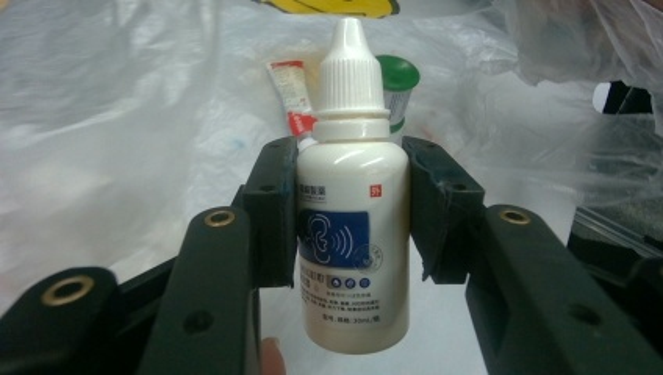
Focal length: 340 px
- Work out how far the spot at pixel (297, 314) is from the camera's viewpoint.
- Looks like 0.177 meters.
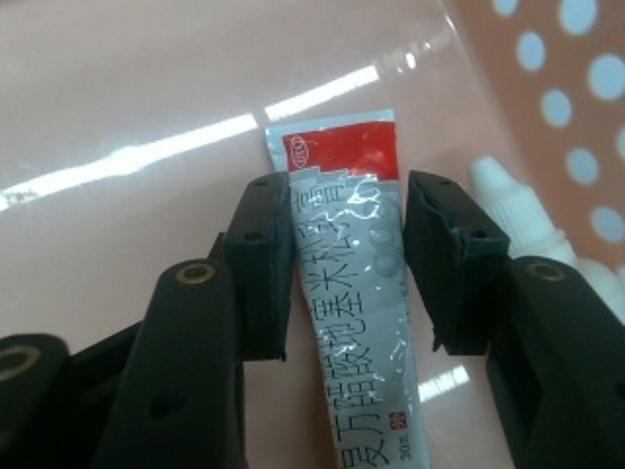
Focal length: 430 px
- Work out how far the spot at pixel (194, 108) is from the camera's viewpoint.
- Looks like 0.113 meters.
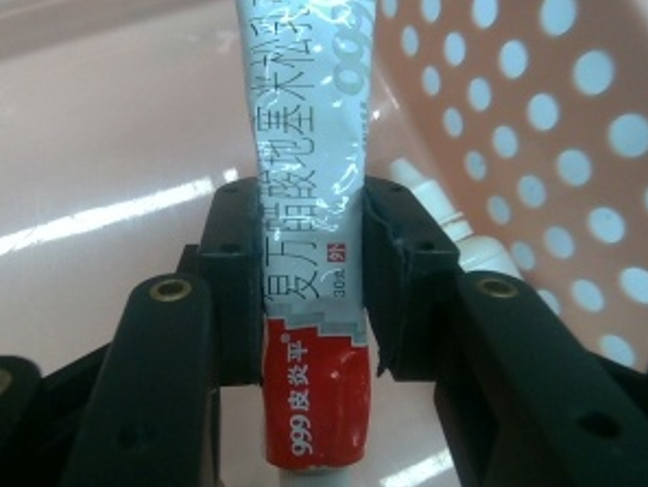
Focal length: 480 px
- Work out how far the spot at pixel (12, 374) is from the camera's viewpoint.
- Looks like 0.059 meters.
